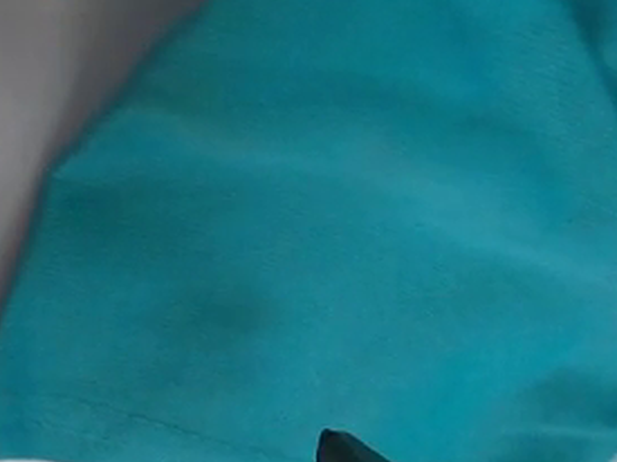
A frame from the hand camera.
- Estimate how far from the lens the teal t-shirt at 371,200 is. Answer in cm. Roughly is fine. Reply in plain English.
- Looks like 16 cm.
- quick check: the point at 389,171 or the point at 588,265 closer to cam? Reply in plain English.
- The point at 389,171 is the nearer one.
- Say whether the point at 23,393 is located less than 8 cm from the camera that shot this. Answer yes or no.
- No.
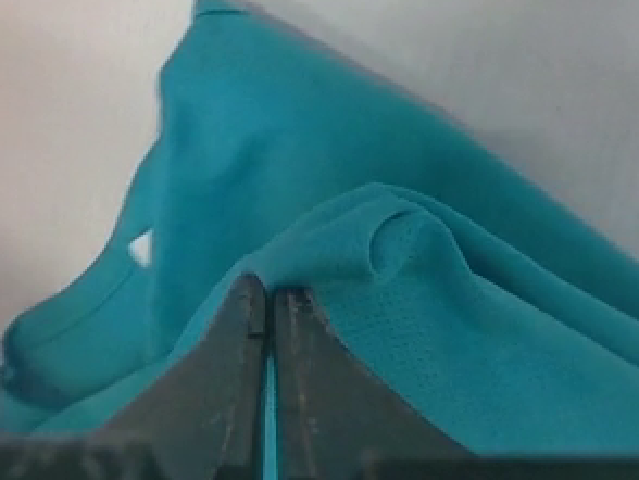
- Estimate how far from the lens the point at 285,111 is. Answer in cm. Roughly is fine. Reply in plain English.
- Looks like 23 cm.
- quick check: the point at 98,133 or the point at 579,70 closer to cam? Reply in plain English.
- The point at 579,70 is the nearer one.
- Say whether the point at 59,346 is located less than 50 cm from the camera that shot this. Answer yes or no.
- Yes.
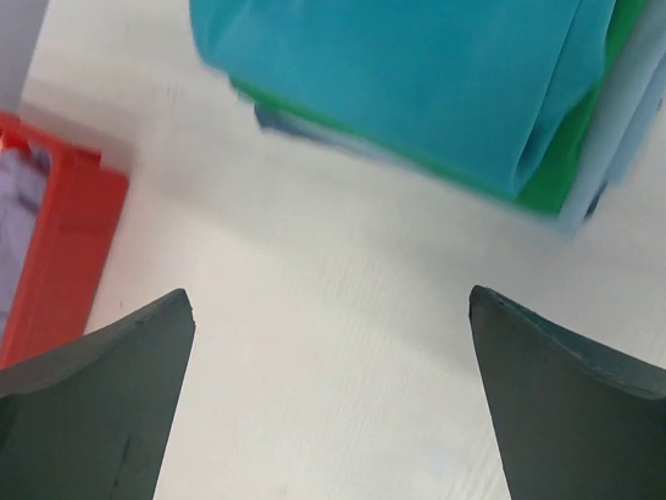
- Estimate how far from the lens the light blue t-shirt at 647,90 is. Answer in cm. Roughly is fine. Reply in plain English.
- Looks like 24 cm.
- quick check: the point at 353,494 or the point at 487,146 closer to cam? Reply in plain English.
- The point at 487,146 is the nearer one.
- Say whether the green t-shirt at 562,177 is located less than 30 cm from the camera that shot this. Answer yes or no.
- Yes.
